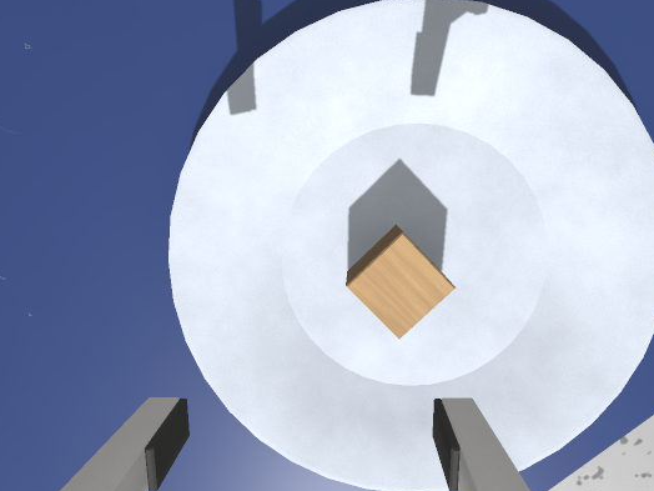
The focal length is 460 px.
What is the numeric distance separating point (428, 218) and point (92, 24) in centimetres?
18.6

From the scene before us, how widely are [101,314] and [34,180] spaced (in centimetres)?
7.5

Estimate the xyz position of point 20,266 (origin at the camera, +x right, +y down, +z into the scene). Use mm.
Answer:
(-159, 11, 247)

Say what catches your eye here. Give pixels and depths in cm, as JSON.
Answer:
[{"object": "plate", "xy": [469, 189], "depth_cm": 22.2}, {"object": "cube", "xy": [398, 281], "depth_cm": 19.7}]

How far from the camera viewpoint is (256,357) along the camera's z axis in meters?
0.232

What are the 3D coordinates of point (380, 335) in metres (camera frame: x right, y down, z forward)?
(0.028, 0.047, 0.236)

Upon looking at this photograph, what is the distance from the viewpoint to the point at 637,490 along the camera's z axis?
9.59 inches

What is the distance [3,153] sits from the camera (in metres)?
0.239

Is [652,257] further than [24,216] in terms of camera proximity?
No

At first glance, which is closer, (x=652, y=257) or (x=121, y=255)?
(x=652, y=257)

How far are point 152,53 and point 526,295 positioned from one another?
220 millimetres

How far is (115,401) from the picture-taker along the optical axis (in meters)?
0.255

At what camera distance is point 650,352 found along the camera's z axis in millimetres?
232

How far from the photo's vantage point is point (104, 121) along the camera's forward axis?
233 mm

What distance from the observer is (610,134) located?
0.200m

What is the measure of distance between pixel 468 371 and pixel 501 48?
15.8 cm

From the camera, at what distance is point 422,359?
236mm
